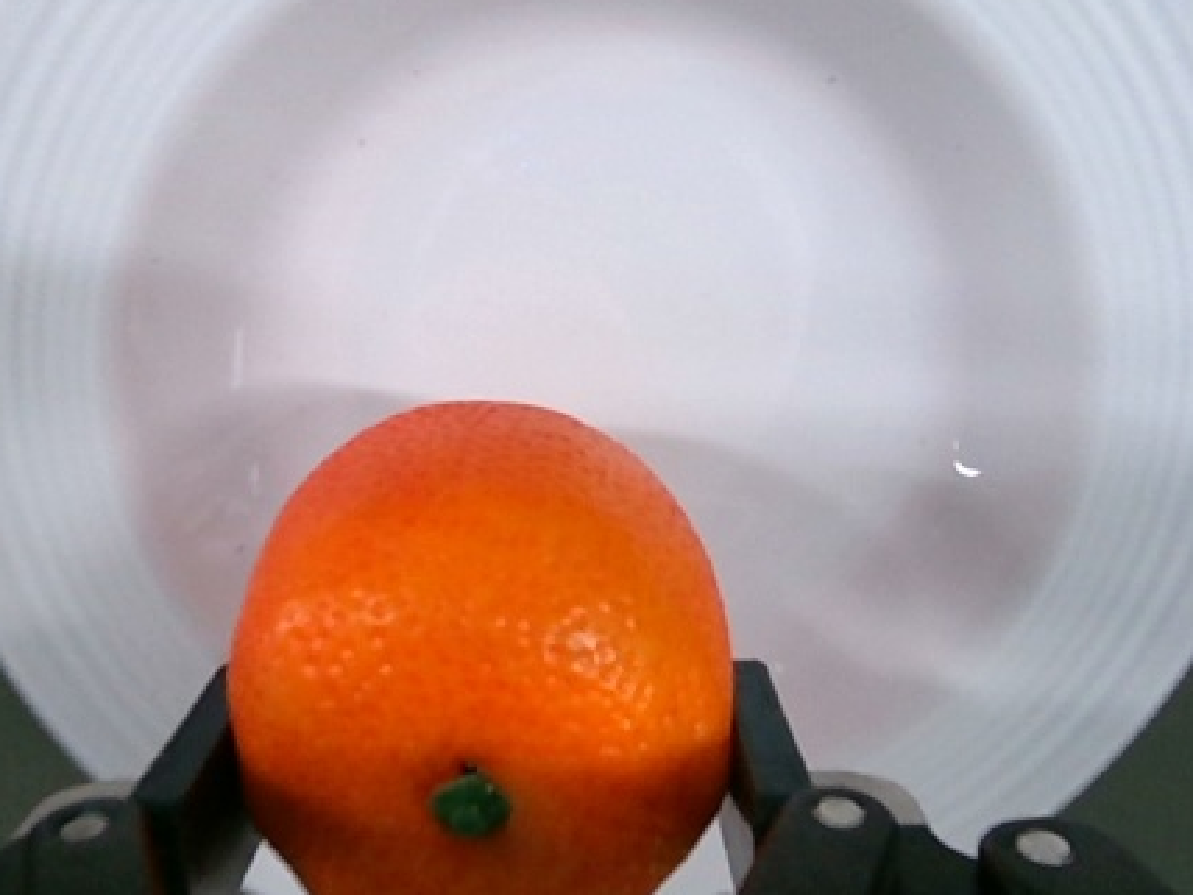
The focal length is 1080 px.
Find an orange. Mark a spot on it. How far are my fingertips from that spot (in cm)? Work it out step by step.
Where the fingertips would meet: at (495, 757), depth ≈ 16.4 cm
Orange: at (478, 676), depth ≈ 12.0 cm
Forward = object depth − fingertip depth = 12.0 − 16.4 = -4.4 cm
Right of the fingertips ≈ 0.1 cm
Down from the fingertips ≈ -2.6 cm
Distance = √(forward² + right² + down²) = √((-4.4)² + 0.1² + (-2.6)²) = 5.1 cm
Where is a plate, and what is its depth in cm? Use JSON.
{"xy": [597, 202], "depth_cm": 18.9}
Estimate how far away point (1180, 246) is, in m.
0.17
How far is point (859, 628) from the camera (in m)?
0.20
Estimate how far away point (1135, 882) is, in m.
0.10
